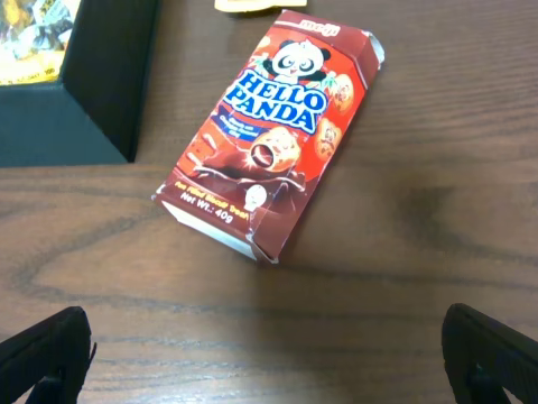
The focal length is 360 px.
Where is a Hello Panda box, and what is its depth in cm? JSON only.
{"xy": [237, 189], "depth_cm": 17.8}
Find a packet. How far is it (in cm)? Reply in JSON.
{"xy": [10, 48], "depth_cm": 21.6}
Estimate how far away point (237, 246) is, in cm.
19.2
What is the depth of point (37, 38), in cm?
22.2
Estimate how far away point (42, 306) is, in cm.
20.6
